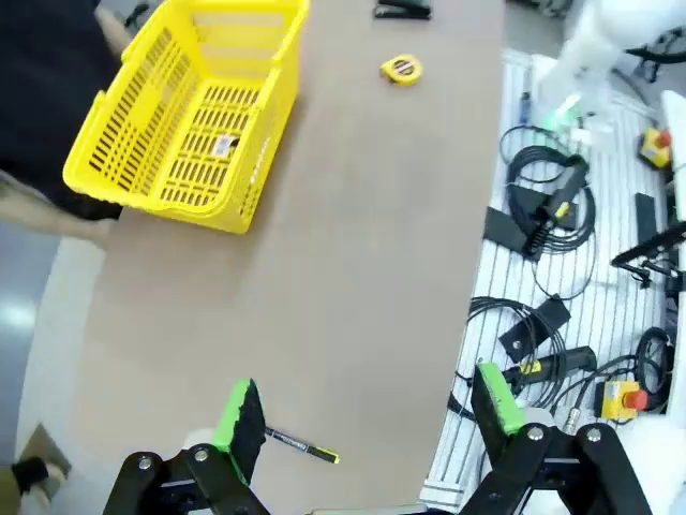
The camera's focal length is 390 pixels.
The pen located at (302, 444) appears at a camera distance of 49.7 centimeters.
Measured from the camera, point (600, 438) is 7.9 centimeters away.
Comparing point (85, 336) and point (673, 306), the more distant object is point (673, 306).
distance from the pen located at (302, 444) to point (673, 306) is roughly 84.4 centimeters
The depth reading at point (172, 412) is 52.2 centimeters.
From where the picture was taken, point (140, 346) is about 54.8 centimeters away.
